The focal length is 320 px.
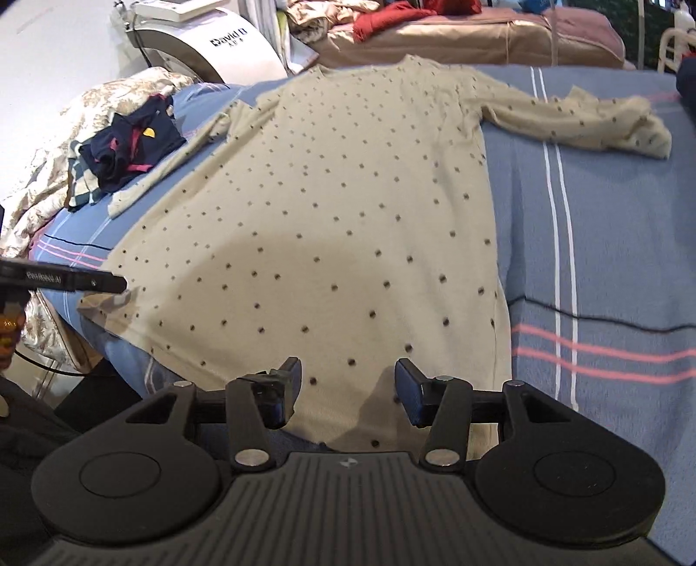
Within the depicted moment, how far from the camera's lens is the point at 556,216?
0.681 feet

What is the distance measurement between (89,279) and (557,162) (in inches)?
17.88

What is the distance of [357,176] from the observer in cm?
30.2

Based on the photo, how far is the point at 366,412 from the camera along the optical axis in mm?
161

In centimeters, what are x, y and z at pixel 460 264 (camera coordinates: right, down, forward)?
(7.2, -1.1, 20.0)

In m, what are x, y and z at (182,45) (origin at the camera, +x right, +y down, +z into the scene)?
(-0.570, -0.805, 0.774)

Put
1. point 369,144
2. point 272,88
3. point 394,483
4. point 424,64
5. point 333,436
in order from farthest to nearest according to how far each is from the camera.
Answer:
point 272,88 > point 424,64 > point 369,144 > point 333,436 > point 394,483

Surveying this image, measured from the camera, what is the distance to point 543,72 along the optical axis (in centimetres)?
36.1

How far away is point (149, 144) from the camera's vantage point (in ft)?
1.78

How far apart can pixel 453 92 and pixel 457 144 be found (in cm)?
14.0

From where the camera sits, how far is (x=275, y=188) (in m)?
0.33

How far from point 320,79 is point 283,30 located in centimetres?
86.7

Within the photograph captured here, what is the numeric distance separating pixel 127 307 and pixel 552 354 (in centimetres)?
36.3

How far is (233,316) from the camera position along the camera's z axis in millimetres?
224

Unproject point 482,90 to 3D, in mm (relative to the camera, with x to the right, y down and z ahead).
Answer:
(170, -244, 336)

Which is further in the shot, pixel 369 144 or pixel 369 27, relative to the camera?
pixel 369 27

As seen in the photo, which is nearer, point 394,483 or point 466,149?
point 394,483

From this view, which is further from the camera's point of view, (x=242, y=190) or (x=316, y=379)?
(x=242, y=190)

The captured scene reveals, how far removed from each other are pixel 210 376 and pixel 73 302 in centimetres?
32.7

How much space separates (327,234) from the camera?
256mm

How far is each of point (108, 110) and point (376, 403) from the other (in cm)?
102.4

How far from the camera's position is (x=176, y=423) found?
62 mm

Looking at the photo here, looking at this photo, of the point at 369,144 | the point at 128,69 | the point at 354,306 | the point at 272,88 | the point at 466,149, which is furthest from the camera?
the point at 128,69
